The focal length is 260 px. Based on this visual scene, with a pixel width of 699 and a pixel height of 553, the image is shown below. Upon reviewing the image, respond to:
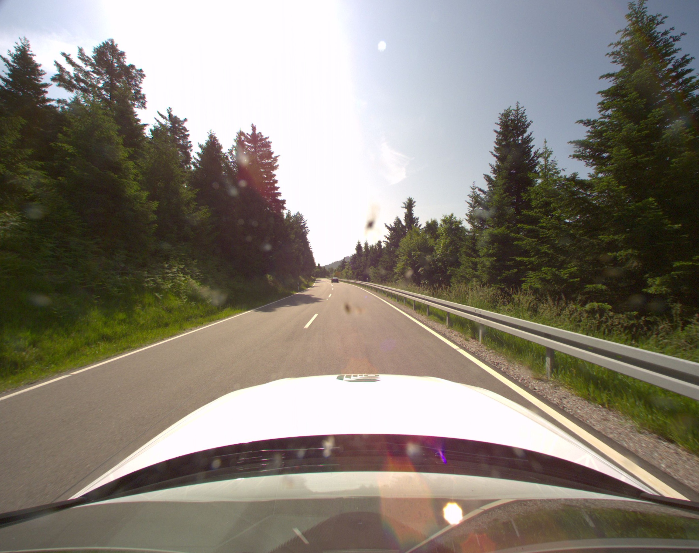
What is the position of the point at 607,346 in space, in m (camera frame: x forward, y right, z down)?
(2.91, 2.82, 0.78)

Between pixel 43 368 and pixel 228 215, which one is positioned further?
pixel 228 215

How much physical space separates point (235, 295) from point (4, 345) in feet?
41.1

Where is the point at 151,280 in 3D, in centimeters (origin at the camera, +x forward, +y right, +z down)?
(1179, -914, 26)

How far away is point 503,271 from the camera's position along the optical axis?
1600 centimetres

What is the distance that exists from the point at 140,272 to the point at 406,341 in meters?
12.1

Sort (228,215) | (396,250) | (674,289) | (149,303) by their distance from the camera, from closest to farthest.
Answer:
(674,289) < (149,303) < (228,215) < (396,250)

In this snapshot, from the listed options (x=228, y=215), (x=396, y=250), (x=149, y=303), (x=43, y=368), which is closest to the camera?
(x=43, y=368)

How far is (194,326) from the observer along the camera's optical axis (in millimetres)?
9637

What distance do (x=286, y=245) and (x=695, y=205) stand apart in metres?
37.5

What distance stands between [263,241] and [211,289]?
1007 centimetres

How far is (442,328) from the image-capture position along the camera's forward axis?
753cm

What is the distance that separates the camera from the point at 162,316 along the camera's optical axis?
10.4m

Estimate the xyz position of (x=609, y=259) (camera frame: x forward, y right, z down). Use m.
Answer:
(10.99, 10.71, -0.64)

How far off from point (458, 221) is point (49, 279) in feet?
100

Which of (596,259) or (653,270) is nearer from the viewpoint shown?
(653,270)

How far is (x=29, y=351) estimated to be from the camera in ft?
19.2

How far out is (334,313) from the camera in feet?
36.2

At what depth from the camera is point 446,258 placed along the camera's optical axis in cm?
2735

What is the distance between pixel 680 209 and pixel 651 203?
1.23 metres

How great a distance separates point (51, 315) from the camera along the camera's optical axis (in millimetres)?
7096

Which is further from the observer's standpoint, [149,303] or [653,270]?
[149,303]

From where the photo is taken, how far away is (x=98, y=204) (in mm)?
11371
